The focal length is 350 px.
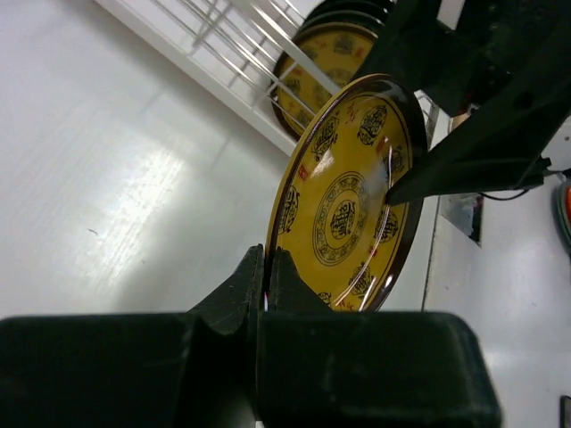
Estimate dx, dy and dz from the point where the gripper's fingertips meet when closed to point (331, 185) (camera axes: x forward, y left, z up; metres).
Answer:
(0.029, -0.028, 0.033)

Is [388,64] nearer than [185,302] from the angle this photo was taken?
Yes

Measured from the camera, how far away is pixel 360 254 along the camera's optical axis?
213 mm

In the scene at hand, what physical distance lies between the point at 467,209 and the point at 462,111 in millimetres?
493

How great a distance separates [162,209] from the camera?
13.96 inches

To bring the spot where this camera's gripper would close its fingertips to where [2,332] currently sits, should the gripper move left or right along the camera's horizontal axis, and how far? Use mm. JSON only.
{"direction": "left", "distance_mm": 20}

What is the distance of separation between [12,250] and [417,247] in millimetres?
515

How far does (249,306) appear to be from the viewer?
8.7 cm

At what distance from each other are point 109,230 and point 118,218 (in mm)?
14

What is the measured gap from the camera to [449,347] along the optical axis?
3.2cm

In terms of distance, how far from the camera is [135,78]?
1.226 feet

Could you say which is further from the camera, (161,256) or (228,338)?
(161,256)

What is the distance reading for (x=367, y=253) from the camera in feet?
0.710

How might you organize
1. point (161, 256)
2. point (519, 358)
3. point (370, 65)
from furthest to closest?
point (519, 358) → point (161, 256) → point (370, 65)

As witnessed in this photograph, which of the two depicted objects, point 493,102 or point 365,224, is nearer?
point 493,102

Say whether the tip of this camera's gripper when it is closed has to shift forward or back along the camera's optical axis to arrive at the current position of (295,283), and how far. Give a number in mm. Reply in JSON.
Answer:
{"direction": "back", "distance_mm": 46}

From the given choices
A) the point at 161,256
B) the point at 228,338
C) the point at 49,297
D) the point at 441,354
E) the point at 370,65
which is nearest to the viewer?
the point at 441,354

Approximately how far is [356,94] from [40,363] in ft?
0.509

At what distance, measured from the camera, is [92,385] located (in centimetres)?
3.0

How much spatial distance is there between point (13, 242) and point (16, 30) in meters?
0.199

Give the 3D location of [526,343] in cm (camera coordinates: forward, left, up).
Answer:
(66.7, -45.9, -25.0)

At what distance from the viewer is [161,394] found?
35mm

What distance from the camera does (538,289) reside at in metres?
0.747

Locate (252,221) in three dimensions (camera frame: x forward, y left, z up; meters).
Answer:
(0.408, 0.043, -0.008)

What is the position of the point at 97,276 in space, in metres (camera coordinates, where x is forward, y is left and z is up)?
(0.308, 0.170, -0.055)

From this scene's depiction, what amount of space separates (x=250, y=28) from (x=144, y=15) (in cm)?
13.9

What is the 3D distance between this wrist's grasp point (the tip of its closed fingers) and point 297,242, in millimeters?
20
